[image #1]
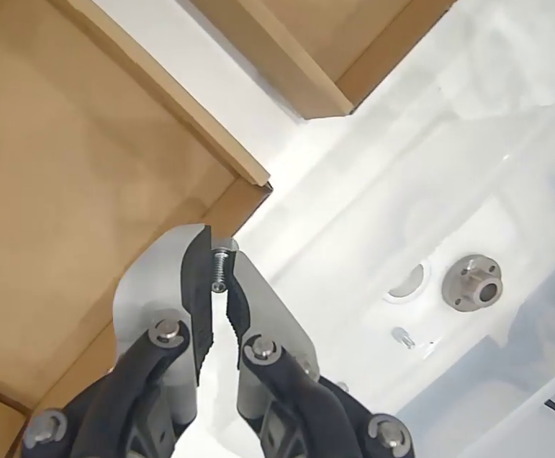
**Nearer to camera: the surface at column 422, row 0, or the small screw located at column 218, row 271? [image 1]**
The small screw located at column 218, row 271.

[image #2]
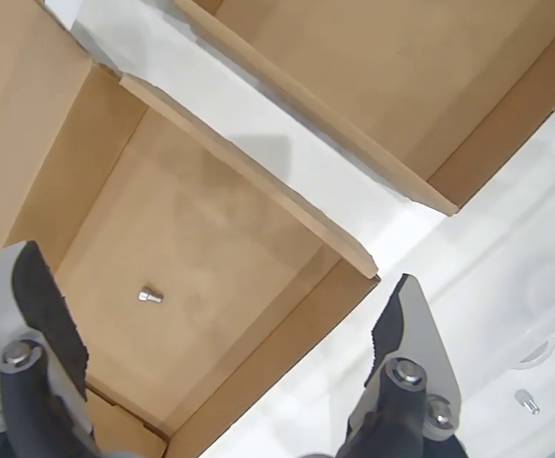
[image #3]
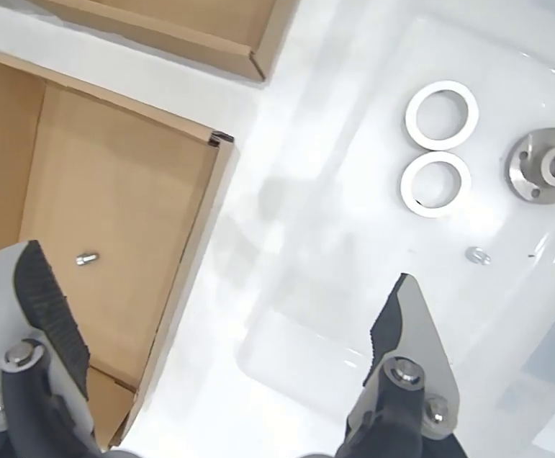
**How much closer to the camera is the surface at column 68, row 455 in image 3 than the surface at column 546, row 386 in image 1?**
22.7 centimetres.

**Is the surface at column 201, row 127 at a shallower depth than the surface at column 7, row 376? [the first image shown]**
Yes.

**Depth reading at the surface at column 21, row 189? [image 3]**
About 33.4 centimetres.

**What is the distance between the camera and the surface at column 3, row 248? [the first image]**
About 22.6 centimetres.

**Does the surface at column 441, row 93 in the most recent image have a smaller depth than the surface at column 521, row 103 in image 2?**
No.

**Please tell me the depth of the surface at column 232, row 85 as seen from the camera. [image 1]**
About 24.7 centimetres.

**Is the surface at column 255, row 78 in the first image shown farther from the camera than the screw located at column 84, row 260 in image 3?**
No.

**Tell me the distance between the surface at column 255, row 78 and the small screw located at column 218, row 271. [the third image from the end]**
About 17.1 centimetres.

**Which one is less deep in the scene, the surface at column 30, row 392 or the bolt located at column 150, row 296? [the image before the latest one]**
The surface at column 30, row 392.

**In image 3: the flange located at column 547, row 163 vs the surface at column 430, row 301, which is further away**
The surface at column 430, row 301.

